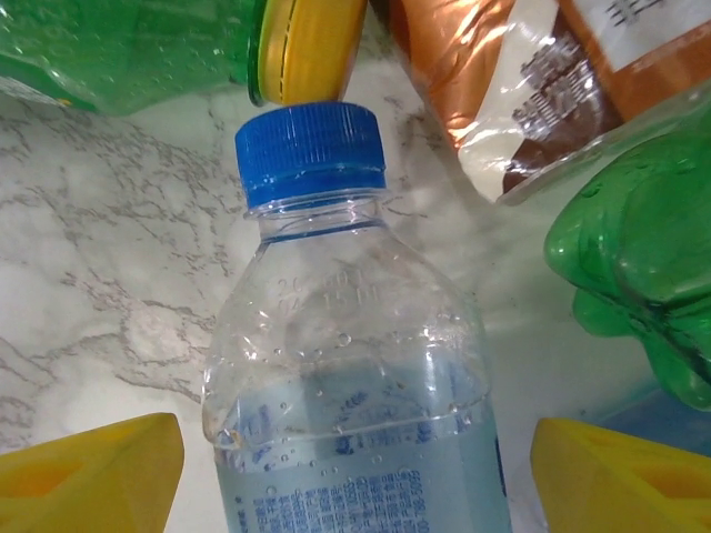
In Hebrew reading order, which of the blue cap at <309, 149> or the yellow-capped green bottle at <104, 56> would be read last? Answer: The yellow-capped green bottle.
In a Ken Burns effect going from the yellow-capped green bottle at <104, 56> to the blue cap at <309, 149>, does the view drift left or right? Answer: Right.
